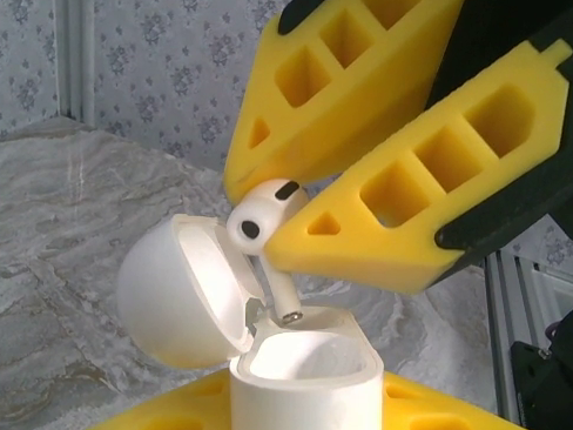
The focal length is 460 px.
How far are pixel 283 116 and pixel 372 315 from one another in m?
0.449

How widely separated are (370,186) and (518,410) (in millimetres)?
457

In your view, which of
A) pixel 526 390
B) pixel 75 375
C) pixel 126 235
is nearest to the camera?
pixel 75 375

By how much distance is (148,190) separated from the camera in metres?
0.628

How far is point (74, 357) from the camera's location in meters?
0.387

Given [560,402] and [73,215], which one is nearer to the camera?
[560,402]

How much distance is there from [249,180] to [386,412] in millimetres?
54

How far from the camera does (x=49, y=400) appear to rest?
351 mm

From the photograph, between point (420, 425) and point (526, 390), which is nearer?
point (420, 425)

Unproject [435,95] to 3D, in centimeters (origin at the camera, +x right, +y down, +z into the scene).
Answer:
(3.9, -3.1, 12.0)

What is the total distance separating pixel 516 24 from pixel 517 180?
0.164 ft

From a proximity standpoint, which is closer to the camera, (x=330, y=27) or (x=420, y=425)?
(x=420, y=425)

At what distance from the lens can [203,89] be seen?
74.2 centimetres

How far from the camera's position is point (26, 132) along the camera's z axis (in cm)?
69.1

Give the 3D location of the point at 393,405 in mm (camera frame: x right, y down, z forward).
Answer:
(17, 31, 74)

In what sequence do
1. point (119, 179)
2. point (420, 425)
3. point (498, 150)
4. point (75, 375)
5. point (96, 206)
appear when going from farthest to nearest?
1. point (119, 179)
2. point (96, 206)
3. point (75, 375)
4. point (498, 150)
5. point (420, 425)

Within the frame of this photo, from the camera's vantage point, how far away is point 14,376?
14.19 inches

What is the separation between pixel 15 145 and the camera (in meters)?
0.654

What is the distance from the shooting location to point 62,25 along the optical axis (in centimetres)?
73.1

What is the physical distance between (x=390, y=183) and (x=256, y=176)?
0.095 ft

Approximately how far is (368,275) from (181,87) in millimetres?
719

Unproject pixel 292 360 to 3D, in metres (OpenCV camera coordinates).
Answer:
(0.001, 0.023, 0.072)

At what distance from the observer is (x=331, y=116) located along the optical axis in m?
0.098
